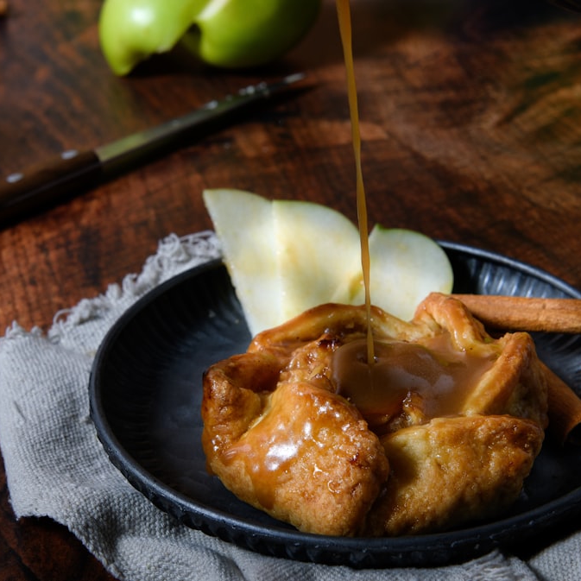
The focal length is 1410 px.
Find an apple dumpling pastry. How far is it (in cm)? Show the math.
Position in the image: (377, 420)
Edge pixels: (204, 428), (546, 413)
Span in the image = sqrt((546 - 204)^2 + (428 - 413)^2) = 342 px
Real span: about 10.1 cm
Distance = focal length * real span / span in the image = 1410 * 10.1 / 342 = 41.6 cm
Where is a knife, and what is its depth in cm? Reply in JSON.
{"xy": [45, 184], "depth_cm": 61.1}
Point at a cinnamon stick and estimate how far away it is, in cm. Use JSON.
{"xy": [568, 412], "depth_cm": 43.4}
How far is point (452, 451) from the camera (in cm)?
40.4
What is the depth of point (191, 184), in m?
0.63
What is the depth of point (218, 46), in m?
0.71
